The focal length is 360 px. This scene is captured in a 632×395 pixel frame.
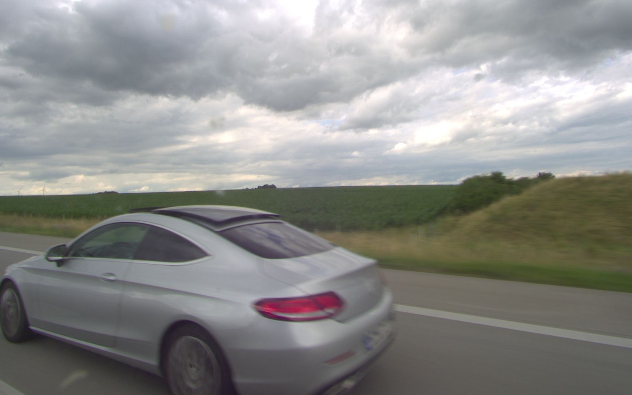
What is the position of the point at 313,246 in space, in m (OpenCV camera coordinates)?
(-0.02, 0.29, 2.25)

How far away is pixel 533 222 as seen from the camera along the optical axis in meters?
21.3

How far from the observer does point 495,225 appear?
863 inches

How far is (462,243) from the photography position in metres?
19.5

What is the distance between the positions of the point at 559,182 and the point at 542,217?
5326mm

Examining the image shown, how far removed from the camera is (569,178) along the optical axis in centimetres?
2493

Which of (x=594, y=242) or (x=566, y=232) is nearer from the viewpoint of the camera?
(x=594, y=242)

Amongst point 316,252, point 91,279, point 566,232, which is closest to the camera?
point 316,252

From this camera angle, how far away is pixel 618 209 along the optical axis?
20619mm

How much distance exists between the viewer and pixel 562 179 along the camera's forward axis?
25077 millimetres

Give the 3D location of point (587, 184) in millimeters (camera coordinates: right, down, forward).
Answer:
(17233, -812, 23764)

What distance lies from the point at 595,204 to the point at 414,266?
63.7 ft

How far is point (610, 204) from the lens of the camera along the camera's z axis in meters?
21.3

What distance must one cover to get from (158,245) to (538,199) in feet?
83.8

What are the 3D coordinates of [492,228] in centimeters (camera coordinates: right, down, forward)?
(1039, 173, 2181)

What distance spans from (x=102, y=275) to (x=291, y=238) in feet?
6.19

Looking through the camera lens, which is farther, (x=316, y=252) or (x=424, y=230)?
(x=424, y=230)

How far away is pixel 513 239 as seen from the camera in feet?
67.1

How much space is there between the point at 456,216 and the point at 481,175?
37.5 ft

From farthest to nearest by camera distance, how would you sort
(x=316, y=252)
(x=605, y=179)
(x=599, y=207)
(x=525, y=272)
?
(x=605, y=179), (x=599, y=207), (x=525, y=272), (x=316, y=252)

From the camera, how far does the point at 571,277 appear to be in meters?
6.83

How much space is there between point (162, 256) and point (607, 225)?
2361cm

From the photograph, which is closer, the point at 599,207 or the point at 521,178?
the point at 599,207
